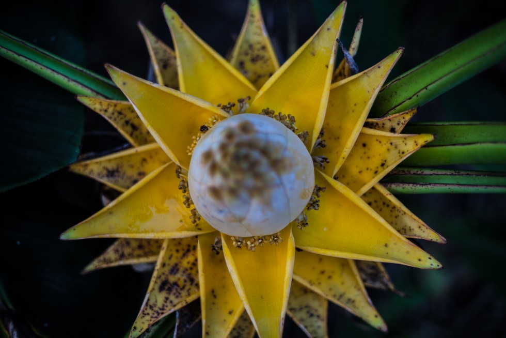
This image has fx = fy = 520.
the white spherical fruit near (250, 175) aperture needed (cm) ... 5
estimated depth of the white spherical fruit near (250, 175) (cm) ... 20
